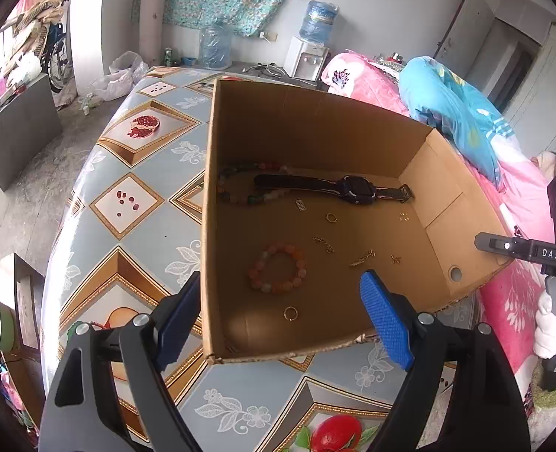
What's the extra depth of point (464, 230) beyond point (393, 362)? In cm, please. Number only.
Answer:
3.7
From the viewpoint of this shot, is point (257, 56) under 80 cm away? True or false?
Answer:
False.
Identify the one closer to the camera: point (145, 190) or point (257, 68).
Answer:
point (145, 190)
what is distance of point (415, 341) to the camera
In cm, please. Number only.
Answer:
6.3
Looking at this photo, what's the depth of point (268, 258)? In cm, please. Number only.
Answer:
21.5
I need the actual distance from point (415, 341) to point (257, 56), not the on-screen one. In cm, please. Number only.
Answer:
222.4
